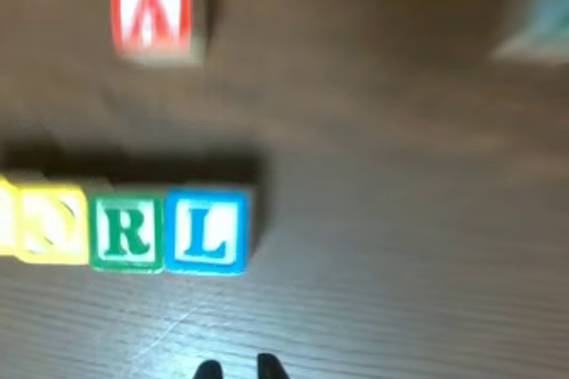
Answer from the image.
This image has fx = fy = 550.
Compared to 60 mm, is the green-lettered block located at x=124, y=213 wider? Nope.
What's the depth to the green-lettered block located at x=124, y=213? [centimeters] 21.6 cm.
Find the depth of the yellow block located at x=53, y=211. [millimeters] 221 mm.
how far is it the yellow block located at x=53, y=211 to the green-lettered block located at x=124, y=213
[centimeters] 3.0 cm.
